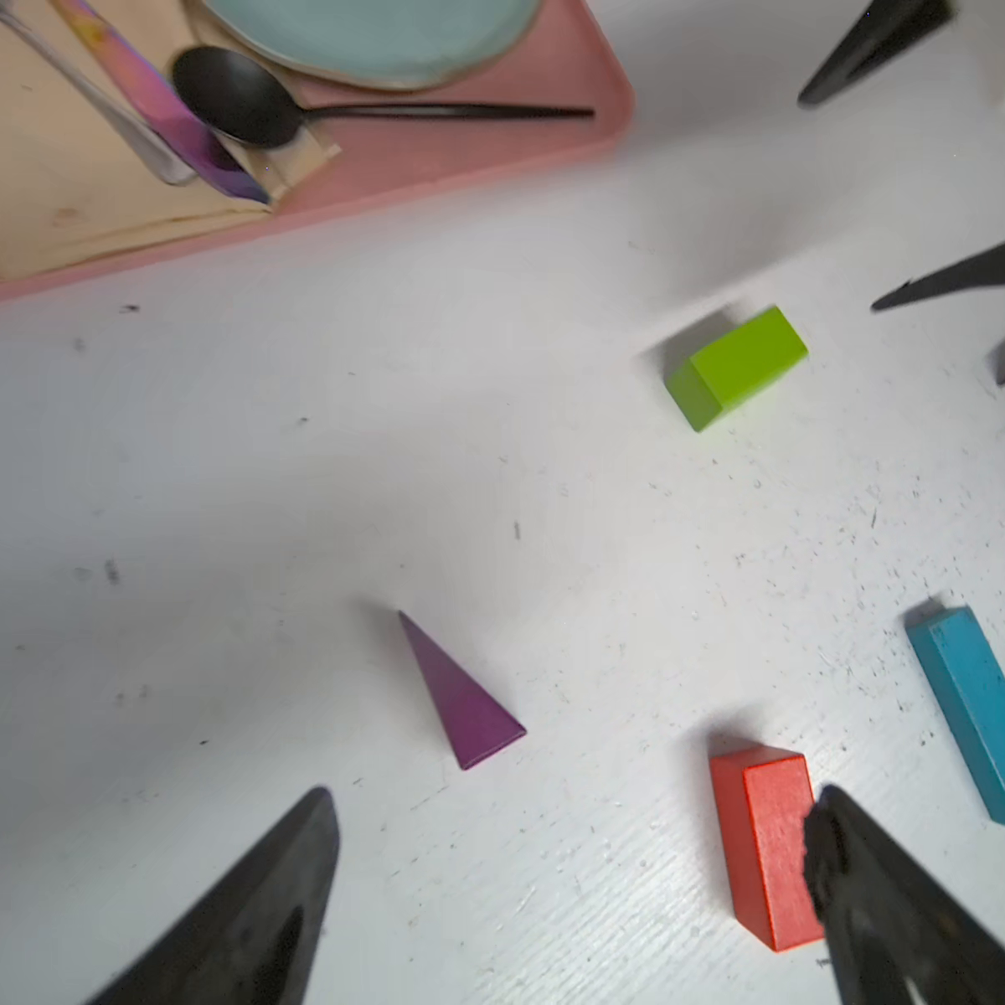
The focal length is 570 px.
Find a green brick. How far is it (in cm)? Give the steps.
Position in the image: (734, 368)
Endpoints: (677, 405), (792, 328)
Apparent span = √((792 - 677)² + (405 - 328)²) = 138 px
Actual span ≈ 6.7 cm
Depth = focal length · actual span / apparent span = 570 · 6.7 / 138 = 27.7 cm
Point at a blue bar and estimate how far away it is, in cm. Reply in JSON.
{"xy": [985, 717], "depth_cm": 26.4}
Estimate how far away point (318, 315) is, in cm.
26.4
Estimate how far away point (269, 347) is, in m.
0.26
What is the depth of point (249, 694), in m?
0.22
